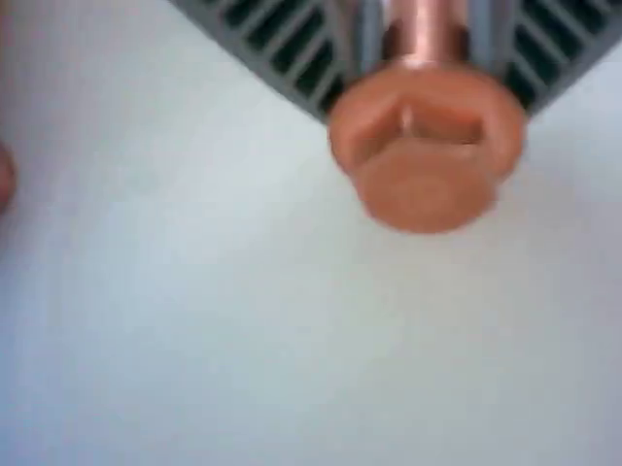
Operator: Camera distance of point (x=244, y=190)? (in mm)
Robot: 122 mm
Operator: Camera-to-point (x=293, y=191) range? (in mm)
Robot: 125 mm
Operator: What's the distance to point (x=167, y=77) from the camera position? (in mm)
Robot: 107 mm
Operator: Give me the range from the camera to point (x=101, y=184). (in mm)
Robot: 116 mm
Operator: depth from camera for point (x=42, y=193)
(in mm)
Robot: 115 mm
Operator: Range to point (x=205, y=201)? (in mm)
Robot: 122 mm
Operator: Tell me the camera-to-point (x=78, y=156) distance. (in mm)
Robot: 112 mm
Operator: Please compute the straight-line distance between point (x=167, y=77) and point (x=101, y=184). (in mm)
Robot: 33 mm
